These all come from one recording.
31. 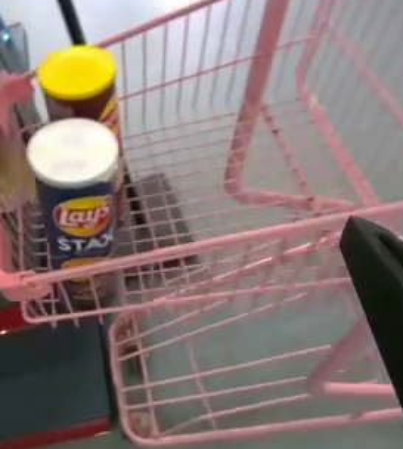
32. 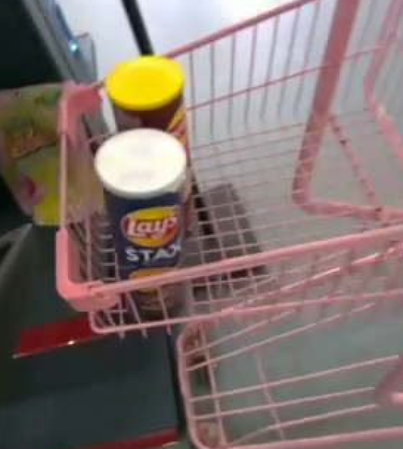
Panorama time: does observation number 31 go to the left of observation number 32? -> no
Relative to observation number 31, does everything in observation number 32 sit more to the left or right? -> right
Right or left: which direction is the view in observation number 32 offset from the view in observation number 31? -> left
